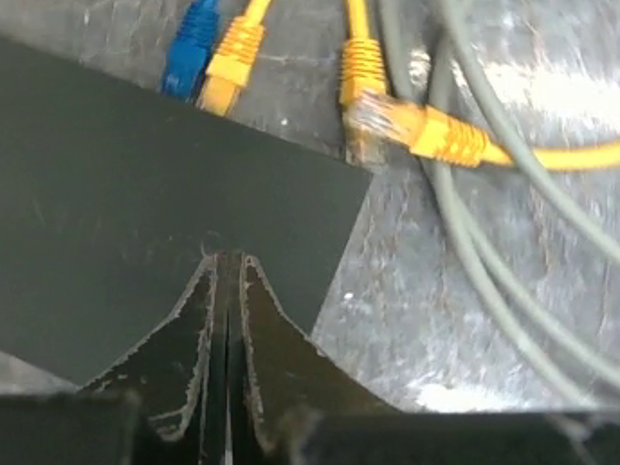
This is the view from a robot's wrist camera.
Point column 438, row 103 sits twenty-four centimetres from the camera.
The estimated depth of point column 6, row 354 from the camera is twenty-six centimetres.
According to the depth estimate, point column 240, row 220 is twenty-three centimetres from the camera.
